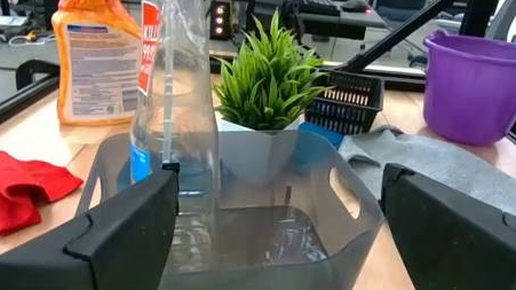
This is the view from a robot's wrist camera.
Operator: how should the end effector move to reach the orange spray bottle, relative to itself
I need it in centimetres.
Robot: left 19.7; up 0.0; forward 36.5
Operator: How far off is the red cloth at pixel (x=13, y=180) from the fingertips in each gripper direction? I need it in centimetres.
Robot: left 21.6; down 10.6; forward 18.4
